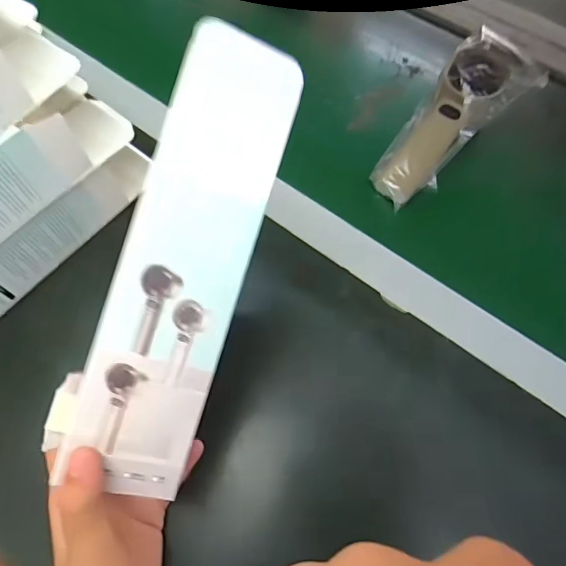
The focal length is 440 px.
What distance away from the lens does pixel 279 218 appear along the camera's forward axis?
393mm

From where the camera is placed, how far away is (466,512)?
30.2 centimetres

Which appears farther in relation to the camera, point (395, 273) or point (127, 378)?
point (395, 273)

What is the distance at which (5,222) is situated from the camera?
0.30m

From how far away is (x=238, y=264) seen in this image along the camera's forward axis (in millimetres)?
223

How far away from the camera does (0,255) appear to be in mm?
310

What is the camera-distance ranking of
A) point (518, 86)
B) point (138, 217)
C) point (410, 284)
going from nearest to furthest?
point (138, 217) < point (410, 284) < point (518, 86)

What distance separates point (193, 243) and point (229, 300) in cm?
3.4

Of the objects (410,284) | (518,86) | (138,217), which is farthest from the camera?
(518,86)

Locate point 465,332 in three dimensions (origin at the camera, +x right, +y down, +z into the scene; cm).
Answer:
(14.4, 3.9, 34.4)

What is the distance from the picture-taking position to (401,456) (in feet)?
1.05

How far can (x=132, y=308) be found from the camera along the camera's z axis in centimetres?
20.9

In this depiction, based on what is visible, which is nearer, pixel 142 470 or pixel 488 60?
pixel 142 470

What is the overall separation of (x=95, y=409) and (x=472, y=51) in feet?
1.42

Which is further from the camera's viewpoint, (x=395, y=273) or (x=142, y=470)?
(x=395, y=273)

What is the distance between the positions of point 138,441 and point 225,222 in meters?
0.12

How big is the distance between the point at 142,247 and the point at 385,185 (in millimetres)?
246

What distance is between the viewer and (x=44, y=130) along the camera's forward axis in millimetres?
286

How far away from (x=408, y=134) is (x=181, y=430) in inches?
13.02

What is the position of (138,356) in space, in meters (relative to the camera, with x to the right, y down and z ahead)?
(-0.070, 0.035, 0.212)

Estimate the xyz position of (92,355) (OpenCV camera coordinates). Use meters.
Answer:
(-0.090, 0.034, 0.206)

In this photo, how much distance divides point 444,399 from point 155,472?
0.679 feet

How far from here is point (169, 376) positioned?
21.7 cm
